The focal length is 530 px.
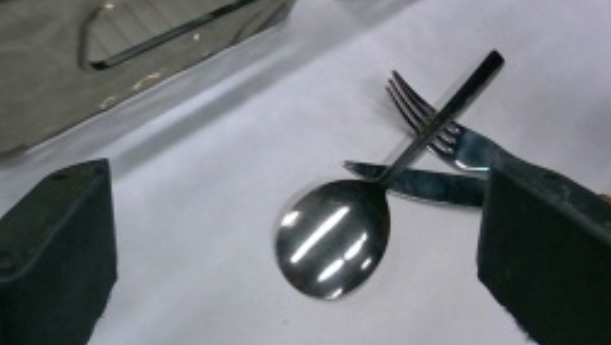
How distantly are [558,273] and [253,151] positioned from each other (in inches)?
5.45

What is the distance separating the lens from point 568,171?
0.888 ft

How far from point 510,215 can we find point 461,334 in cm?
12.7

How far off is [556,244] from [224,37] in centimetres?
15.8

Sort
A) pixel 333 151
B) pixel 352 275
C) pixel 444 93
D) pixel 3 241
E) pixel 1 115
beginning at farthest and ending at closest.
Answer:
pixel 444 93 → pixel 333 151 → pixel 352 275 → pixel 1 115 → pixel 3 241

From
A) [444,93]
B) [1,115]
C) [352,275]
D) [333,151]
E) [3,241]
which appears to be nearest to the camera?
[3,241]

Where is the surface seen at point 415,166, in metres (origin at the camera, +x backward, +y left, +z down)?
(-0.234, -0.047, -0.003)

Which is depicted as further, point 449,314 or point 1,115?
point 449,314

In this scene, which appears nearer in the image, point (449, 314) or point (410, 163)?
point (449, 314)

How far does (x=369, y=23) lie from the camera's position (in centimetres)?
26.6

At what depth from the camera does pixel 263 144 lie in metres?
0.208

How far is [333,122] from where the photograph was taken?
0.228 m

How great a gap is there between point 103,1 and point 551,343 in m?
0.124

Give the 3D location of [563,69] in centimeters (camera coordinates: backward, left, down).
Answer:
(-30.9, -14.5, -5.9)

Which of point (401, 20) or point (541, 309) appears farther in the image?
point (401, 20)

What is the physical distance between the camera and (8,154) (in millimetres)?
163

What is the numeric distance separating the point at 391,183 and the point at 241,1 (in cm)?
9.5

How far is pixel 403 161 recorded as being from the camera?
0.228 m

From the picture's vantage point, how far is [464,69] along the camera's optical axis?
27.7cm

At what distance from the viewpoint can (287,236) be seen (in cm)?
19.3

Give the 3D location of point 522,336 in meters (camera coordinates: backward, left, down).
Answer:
(-0.214, -0.083, 0.063)

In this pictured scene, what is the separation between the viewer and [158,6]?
0.216 metres

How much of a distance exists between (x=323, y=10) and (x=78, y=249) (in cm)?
20.5
